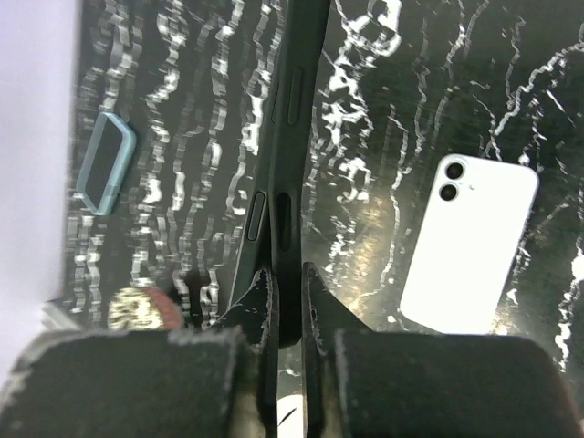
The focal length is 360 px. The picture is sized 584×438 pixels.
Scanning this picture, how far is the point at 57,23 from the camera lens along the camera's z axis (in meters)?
0.570

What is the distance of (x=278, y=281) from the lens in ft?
0.398

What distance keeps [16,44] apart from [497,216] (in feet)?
2.280

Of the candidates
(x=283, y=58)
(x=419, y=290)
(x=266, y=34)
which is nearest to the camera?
(x=283, y=58)

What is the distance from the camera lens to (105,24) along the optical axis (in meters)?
0.529

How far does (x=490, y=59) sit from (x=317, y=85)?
5.97 inches

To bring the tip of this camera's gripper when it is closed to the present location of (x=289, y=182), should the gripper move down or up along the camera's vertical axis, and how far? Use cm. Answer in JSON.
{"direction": "up", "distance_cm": 3.3}

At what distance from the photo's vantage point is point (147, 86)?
48.8 cm

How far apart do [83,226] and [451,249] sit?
23.07 inches

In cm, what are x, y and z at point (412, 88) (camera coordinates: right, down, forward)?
(10.0, -11.5, 30.4)

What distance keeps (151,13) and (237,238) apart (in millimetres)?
328

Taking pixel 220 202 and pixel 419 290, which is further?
pixel 220 202

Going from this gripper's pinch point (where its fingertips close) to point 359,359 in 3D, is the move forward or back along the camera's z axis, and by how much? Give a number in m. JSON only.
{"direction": "back", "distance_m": 0.111}

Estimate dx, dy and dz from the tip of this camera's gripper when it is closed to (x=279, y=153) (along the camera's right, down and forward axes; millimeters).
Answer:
(-3, -42, -33)

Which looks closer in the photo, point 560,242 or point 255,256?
point 255,256

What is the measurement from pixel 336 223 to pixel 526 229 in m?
0.160

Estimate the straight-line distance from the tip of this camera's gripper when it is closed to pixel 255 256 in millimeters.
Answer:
26

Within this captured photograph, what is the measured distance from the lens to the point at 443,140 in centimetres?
29.6

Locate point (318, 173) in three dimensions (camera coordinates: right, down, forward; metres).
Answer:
(0.023, -0.049, 0.360)

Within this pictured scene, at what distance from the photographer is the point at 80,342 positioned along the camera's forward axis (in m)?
0.033

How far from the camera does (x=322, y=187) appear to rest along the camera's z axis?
35.9 cm

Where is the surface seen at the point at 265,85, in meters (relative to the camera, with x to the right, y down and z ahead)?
(-0.032, -0.148, 0.384)

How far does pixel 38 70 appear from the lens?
0.572 meters

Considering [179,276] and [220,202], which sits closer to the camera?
[220,202]

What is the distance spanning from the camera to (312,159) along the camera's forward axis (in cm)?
36.2

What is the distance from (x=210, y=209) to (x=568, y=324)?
1.211ft

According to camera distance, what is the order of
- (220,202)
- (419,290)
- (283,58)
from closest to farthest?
(283,58) → (419,290) → (220,202)
